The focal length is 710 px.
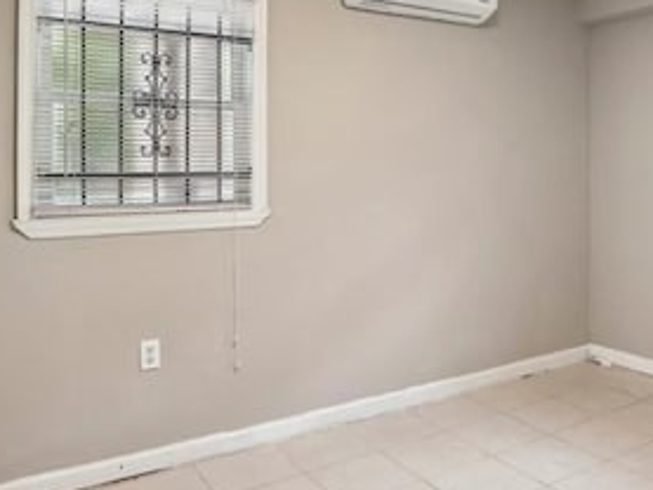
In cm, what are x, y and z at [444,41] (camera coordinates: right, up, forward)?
(63, 109, 365)

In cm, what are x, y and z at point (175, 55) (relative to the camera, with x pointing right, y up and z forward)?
(-61, 80, 309)

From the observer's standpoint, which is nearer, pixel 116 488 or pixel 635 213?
pixel 116 488

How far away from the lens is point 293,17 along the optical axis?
326 centimetres

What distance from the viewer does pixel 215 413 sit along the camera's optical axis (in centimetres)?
329

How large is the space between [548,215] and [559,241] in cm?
19

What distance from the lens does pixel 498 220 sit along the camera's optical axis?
3.93m

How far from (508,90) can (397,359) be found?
5.28ft

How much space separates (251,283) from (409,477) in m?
1.07

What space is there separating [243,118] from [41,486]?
1.60m

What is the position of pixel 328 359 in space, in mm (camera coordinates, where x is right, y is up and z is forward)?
(38, -531, 3503)

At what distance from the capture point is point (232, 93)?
10.5 ft

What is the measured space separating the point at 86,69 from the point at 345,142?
1.14 m

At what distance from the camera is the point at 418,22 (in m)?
3.56

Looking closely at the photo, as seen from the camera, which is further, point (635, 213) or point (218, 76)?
point (635, 213)

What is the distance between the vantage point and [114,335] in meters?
3.09

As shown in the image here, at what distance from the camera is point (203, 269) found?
3.22m

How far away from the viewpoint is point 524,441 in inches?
124

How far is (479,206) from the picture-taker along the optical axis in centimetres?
386

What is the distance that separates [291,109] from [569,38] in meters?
1.88
